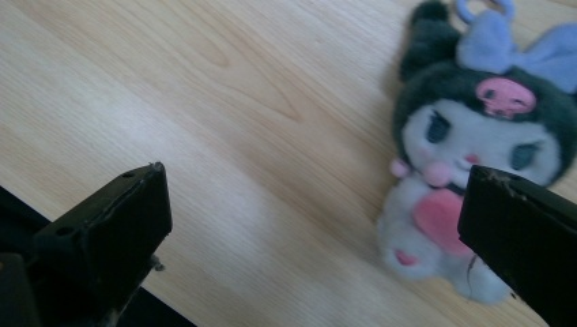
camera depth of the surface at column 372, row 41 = 6.1 inches
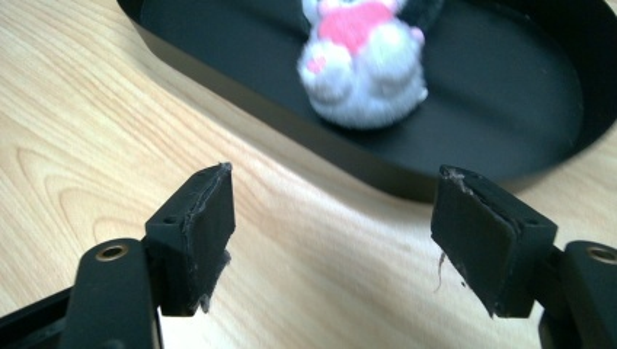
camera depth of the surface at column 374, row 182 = 5.8 inches
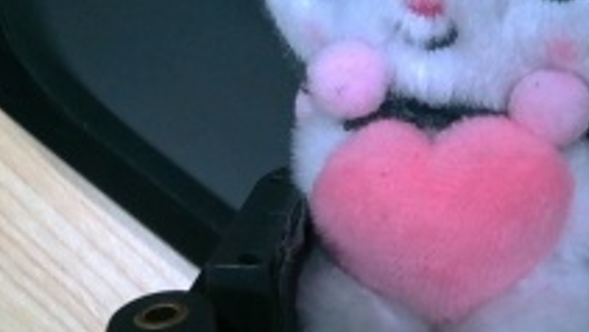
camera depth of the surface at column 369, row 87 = 2.7 inches
